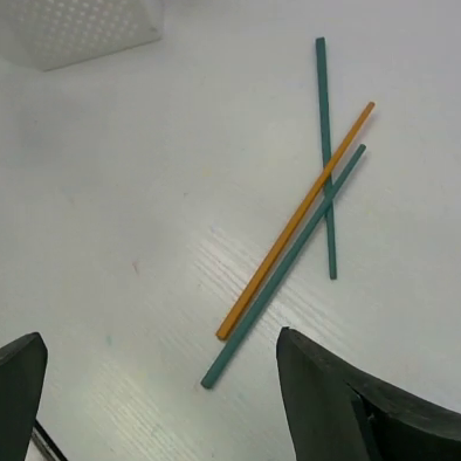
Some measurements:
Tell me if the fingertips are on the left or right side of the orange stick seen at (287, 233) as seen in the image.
Left
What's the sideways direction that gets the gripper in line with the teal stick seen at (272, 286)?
Right
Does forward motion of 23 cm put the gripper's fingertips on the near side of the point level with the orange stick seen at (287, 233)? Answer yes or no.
No
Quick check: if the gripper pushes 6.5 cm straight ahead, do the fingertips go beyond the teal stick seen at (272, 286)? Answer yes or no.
No
